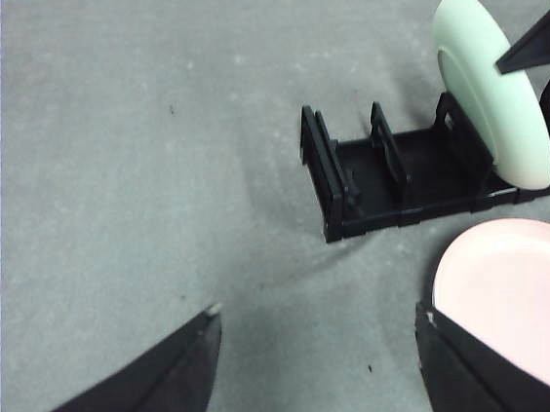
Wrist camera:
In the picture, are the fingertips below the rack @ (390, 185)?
yes
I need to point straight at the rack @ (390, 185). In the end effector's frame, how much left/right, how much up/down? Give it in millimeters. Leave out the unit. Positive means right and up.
76, -71
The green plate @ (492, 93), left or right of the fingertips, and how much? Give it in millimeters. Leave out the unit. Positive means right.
134
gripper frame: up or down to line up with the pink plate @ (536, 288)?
down
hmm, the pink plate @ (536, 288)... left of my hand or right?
right
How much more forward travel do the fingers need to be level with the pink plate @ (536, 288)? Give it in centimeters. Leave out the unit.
27.3
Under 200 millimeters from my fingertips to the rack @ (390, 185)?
no
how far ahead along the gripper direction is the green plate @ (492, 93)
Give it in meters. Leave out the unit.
0.251
